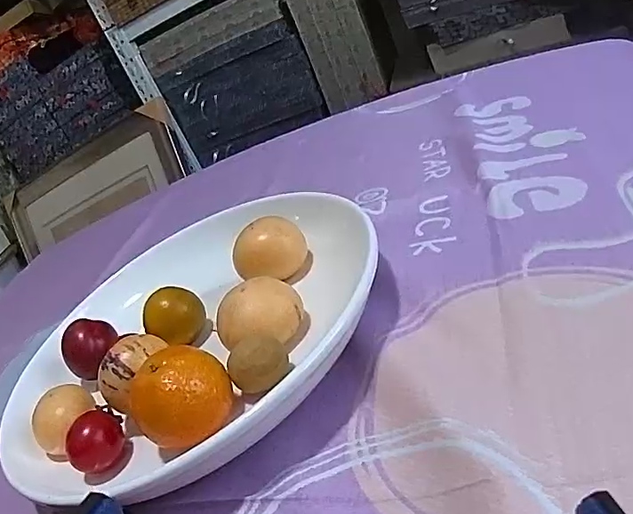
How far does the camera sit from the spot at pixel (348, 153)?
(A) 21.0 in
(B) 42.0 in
(A)
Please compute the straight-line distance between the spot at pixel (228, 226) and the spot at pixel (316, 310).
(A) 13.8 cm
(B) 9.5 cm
(A)
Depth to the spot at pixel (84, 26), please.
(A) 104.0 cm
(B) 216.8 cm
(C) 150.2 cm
(C)
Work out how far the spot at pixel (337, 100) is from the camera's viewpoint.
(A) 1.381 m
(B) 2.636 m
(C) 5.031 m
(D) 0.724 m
(A)
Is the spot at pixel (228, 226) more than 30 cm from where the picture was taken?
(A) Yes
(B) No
(A)
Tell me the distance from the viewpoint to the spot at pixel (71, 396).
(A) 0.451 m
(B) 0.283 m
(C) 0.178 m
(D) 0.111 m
(B)
